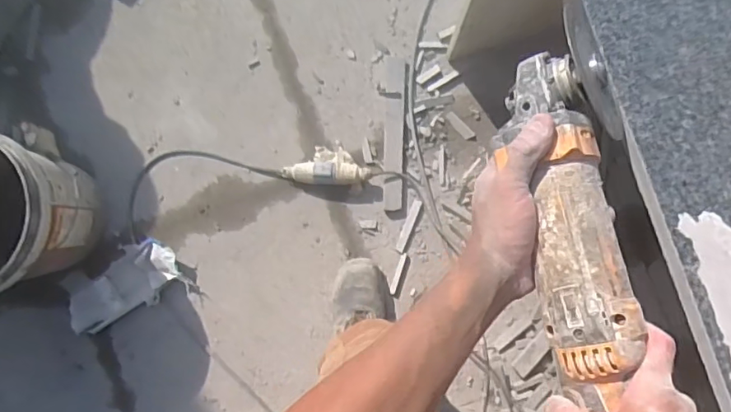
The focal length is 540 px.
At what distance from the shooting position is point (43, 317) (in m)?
1.134

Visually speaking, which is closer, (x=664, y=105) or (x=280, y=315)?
(x=664, y=105)

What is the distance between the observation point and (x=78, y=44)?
3.684 feet

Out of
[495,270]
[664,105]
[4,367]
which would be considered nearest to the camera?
[495,270]

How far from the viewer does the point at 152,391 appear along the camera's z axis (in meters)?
1.162

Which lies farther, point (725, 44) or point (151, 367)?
point (151, 367)

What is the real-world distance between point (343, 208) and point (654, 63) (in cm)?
79.3

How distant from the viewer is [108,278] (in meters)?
1.129

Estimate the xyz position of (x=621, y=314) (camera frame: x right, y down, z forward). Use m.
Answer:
(0.174, 0.074, 0.368)

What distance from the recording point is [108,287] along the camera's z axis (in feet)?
3.704

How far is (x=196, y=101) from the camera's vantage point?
116.7 cm

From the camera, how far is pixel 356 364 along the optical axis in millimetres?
362

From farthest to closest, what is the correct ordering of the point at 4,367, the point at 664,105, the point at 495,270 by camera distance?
the point at 4,367 → the point at 664,105 → the point at 495,270

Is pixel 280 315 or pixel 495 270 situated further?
pixel 280 315

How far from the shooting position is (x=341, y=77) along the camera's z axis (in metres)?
1.185

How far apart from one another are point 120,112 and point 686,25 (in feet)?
3.443

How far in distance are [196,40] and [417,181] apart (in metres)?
0.564

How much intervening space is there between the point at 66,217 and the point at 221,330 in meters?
0.394

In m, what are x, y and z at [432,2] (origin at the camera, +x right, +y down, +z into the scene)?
(0.147, -0.445, 1.186)

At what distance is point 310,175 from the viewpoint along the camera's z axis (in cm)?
114.8

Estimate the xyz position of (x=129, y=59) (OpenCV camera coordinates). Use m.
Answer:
(-0.500, -0.310, 1.146)

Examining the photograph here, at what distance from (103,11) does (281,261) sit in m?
0.646

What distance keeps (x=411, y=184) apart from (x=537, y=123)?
0.790 metres
